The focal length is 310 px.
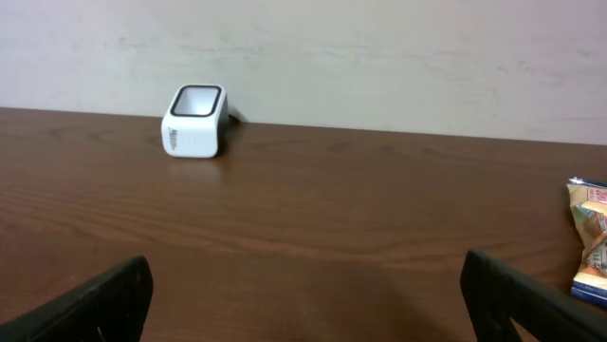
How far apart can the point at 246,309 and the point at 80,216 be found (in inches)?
9.83

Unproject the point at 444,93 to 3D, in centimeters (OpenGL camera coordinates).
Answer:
(26.4, 14.0, -56.3)

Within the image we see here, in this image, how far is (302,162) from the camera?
49.5 cm

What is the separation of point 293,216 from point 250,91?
0.306 meters

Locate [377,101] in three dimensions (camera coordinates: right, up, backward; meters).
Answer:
(0.144, 0.129, -0.580)

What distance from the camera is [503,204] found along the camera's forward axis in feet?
1.347

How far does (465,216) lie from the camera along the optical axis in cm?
38.9

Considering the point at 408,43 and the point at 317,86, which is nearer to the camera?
the point at 408,43

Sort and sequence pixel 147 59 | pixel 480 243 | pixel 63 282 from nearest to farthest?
1. pixel 63 282
2. pixel 480 243
3. pixel 147 59

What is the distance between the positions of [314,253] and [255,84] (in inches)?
14.52

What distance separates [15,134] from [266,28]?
0.490 m

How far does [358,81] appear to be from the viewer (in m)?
0.564

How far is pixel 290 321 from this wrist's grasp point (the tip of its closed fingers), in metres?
0.192

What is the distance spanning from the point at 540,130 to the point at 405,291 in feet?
1.644

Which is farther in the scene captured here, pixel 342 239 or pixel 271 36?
pixel 271 36

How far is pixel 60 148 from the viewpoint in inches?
20.13

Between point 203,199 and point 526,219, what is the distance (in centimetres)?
41.4

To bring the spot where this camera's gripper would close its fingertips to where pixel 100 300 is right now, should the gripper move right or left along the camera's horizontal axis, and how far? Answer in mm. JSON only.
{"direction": "left", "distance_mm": 47}

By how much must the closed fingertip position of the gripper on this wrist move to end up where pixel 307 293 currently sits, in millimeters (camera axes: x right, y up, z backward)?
(7, -80, -191)

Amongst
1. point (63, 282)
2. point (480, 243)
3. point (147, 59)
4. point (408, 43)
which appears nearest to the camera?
point (63, 282)

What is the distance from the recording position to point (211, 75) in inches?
22.72

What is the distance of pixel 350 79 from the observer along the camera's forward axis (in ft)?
1.849

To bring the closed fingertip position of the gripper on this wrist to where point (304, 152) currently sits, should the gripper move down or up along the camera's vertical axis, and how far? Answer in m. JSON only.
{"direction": "up", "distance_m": 0.064}

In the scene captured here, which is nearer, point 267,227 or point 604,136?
point 267,227

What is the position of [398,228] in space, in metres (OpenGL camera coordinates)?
(0.117, -0.070, -0.366)

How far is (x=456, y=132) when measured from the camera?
23.58 inches

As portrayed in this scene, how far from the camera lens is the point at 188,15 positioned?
0.526 meters
